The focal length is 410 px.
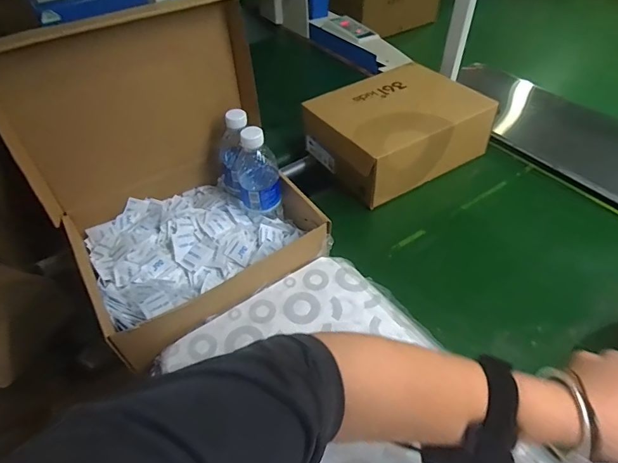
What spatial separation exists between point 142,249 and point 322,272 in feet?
0.84

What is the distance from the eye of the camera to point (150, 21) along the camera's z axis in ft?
1.53

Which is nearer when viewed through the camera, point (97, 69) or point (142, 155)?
point (97, 69)

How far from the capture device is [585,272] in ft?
2.17

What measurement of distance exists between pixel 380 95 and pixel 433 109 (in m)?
0.11

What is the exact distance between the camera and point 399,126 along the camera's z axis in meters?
0.75

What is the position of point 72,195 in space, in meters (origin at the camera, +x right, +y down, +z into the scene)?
(-0.318, -0.049, 0.546)

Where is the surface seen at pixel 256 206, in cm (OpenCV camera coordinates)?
(-8.1, -3.8, 63.0)

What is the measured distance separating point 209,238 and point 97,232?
16.2 centimetres

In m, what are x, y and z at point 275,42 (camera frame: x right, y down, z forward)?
(-0.114, -0.642, 1.369)

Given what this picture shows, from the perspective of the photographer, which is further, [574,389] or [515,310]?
[515,310]

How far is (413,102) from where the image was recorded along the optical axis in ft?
2.64

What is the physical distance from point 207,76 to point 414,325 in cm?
44.1

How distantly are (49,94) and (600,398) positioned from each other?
22.65 inches

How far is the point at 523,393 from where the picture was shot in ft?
0.99

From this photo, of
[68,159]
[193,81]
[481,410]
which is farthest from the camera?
[193,81]

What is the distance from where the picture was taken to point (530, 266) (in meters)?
0.68

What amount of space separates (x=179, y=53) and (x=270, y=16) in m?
0.94

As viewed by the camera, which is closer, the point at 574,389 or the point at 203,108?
the point at 574,389

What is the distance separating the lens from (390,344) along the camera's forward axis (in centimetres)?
32.7

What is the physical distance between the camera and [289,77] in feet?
4.59

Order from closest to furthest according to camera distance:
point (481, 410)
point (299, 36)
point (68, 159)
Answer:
point (481, 410), point (68, 159), point (299, 36)

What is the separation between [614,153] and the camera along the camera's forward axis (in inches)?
37.44
